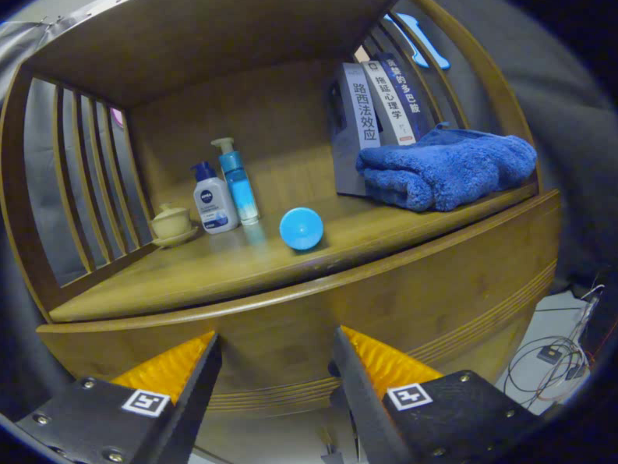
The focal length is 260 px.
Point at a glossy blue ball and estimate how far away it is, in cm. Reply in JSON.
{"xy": [301, 228], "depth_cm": 17.9}
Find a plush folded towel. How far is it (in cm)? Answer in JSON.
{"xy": [446, 167], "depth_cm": 16.6}
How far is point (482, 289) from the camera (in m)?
0.152
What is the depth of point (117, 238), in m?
0.357
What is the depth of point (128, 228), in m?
0.405
